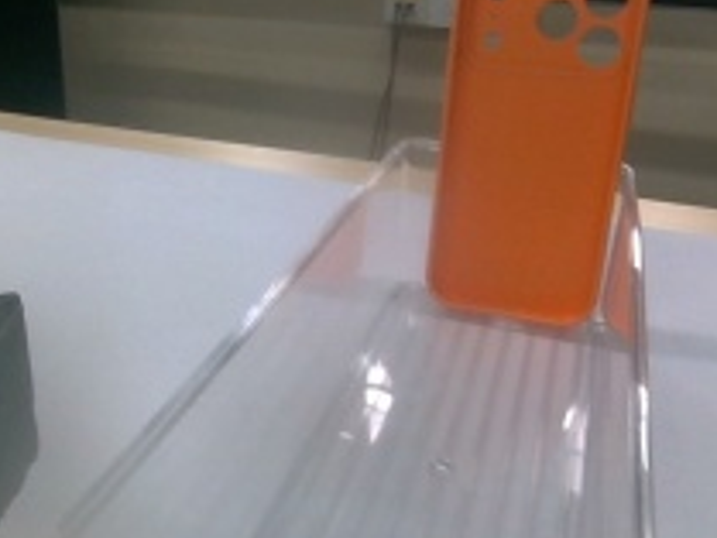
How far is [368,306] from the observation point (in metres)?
0.32

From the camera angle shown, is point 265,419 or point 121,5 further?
point 121,5

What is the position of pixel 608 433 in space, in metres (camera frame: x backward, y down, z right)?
(-0.270, 0.059, 0.089)

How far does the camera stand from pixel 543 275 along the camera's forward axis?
0.33 m

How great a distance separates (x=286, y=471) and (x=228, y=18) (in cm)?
149.5

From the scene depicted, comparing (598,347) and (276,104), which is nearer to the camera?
(598,347)

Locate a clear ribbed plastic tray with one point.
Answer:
[406,488]

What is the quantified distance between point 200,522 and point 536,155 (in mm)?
209

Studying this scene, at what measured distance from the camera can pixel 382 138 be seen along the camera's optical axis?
161.0cm

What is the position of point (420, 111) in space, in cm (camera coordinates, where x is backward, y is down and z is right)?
(-155.5, -32.8, 12.7)

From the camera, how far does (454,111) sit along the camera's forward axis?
32.5 cm

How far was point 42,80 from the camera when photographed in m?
1.39

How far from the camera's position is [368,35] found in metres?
1.52

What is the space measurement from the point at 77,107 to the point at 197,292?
1.61 metres

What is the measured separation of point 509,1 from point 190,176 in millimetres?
254

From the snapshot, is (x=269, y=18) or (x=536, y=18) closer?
(x=536, y=18)

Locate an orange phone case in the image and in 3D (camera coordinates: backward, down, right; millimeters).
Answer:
(533, 135), at (-318, -56, 73)

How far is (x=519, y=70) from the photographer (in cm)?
31.5

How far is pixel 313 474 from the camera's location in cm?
24.9
